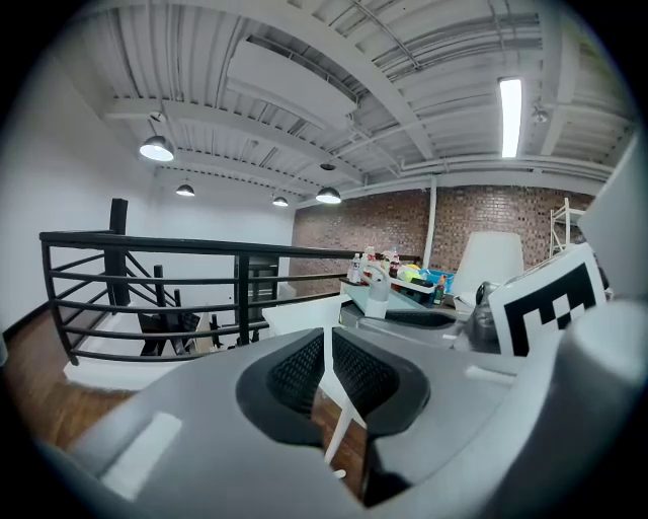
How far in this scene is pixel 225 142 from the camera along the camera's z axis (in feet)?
8.574

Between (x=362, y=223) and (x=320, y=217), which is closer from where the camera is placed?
(x=362, y=223)

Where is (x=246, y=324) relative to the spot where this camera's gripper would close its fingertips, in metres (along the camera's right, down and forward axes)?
(-0.537, 0.407, 0.807)

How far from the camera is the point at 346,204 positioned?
446.4 centimetres

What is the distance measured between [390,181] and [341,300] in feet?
11.250

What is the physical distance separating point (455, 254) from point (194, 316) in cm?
743.1

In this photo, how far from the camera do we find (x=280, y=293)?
258.23 inches

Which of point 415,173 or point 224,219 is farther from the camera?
point 224,219

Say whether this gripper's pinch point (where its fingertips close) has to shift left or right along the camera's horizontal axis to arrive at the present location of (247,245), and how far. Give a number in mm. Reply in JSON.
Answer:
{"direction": "left", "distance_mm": 482}

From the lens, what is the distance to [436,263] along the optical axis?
2542mm

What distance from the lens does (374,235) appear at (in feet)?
12.205

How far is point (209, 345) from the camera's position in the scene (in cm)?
312.0

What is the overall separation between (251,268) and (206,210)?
2689 millimetres

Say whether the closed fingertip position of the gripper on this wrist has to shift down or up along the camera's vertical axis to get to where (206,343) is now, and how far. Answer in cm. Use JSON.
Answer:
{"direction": "down", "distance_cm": 205.7}

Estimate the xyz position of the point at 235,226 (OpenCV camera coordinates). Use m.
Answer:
(-3.262, -1.095, 5.066)

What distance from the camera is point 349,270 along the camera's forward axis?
127.7cm

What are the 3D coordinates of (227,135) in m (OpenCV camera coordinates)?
(-2.036, -2.531, 2.370)

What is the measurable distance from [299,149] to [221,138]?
181.8 cm

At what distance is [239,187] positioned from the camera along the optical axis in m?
4.893

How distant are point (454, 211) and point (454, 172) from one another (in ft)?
2.578

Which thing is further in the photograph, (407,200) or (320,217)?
(320,217)

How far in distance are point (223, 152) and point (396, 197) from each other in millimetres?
4439

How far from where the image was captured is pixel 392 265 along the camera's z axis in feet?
3.365

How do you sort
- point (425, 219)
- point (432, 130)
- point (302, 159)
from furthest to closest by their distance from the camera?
point (302, 159), point (425, 219), point (432, 130)

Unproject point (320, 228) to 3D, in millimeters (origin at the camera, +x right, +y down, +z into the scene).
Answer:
(-164, -1003, 5408)

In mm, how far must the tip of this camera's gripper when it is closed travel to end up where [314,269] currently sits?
5448

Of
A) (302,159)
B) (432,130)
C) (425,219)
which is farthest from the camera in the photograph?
(302,159)
